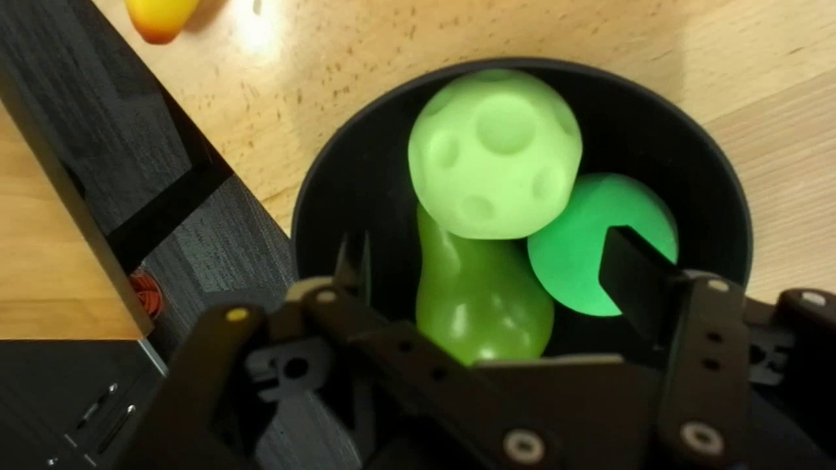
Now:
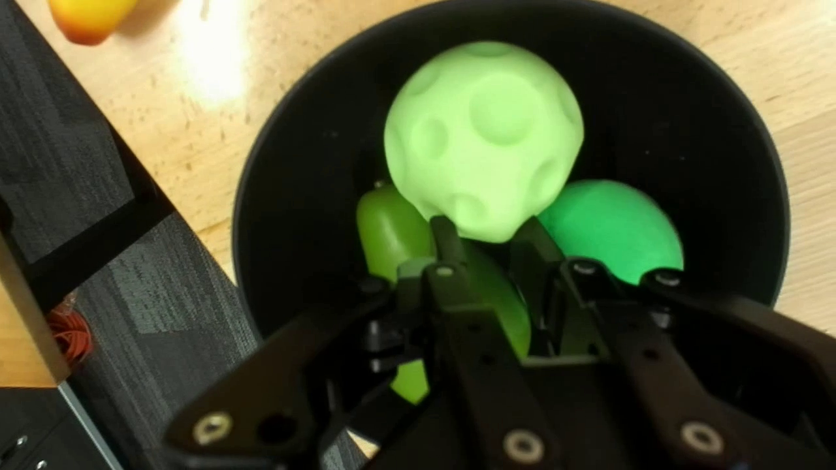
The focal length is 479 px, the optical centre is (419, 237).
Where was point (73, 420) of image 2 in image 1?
[154, 370]
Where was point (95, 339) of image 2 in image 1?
[166, 298]
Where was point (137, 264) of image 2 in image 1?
[197, 228]
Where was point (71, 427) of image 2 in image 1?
[153, 376]
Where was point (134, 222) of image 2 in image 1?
[194, 190]
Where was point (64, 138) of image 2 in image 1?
[122, 112]
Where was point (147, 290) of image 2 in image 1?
[208, 252]
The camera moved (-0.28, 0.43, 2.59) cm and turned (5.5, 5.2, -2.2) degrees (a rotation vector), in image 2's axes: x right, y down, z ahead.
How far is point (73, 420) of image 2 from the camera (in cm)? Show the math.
In image 1: (154, 370)
Lens distortion: small
Corrected for the turn = (154, 370) rotated by (-5.5, -5.2, 2.2) degrees = (78, 418)
Shift in x = 78 - 73 = 5 px, too small to triangulate
Depth ≈ 154.4 cm
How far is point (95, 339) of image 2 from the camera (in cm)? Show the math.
In image 1: (166, 298)
Lens distortion: small
Corrected for the turn = (166, 298) rotated by (-5.5, -5.2, 2.2) degrees = (99, 339)
Shift in x = 99 - 95 = 4 px, too small to triangulate
Depth ≈ 147.2 cm
